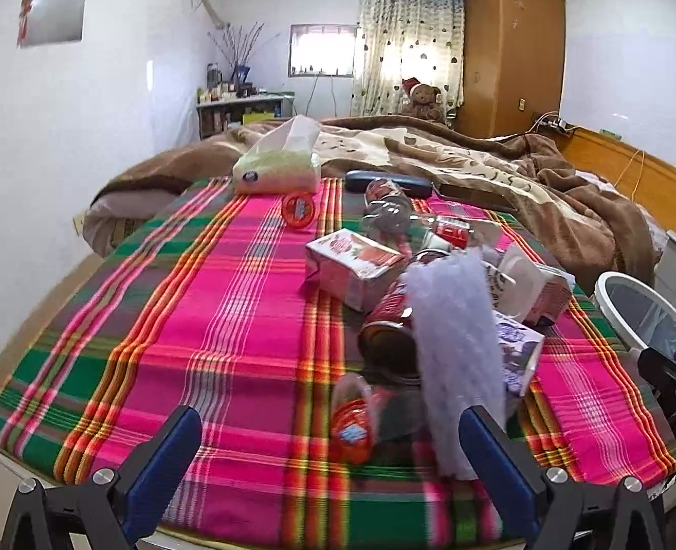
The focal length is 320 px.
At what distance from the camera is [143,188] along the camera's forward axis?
63.0 cm

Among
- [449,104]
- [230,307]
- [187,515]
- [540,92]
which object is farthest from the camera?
[449,104]

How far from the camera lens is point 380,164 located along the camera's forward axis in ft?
2.513

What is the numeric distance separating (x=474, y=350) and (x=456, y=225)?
0.556ft

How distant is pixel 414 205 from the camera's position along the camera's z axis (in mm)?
478

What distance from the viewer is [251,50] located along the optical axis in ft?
7.230

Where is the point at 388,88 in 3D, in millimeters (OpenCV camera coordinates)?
(429, -1616, 2356)

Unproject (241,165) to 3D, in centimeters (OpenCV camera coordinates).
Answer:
(-15.0, -17.7, 46.7)

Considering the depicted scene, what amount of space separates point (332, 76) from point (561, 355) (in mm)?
2838

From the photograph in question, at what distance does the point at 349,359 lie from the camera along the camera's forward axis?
20.4 centimetres

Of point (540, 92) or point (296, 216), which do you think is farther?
point (540, 92)

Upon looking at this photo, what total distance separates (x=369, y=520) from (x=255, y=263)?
249 mm

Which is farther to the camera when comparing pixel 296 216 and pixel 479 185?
pixel 479 185

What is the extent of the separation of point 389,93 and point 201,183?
7.901ft

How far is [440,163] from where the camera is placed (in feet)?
3.469

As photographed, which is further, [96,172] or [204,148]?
[96,172]

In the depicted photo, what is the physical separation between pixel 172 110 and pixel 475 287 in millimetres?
2337

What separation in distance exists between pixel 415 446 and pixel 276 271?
0.655ft

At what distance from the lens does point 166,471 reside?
0.224 ft

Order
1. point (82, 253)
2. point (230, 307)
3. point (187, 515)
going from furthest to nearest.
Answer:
point (82, 253) → point (230, 307) → point (187, 515)

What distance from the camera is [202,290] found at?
262mm

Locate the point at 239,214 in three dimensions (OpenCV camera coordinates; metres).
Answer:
(-0.132, -0.085, 0.413)

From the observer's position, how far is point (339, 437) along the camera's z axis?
0.144 meters
